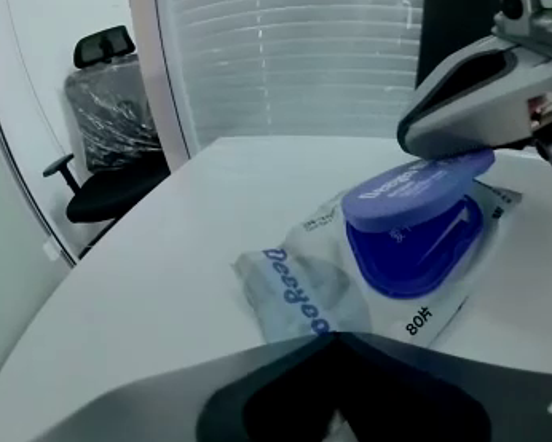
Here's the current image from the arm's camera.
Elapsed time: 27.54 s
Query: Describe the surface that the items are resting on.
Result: The items rest on a smooth white tabletop.
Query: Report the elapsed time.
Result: The elapsed time is 27.54 s.
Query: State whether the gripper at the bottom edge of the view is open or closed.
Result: It looks closed.
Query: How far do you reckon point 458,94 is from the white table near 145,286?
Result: 9.2 inches
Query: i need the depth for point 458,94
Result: 4.0 inches
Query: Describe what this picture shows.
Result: A robotic gripper is at a soft white packet with a raised blue lid on a white table, with window blinds and a black office chair in the background.
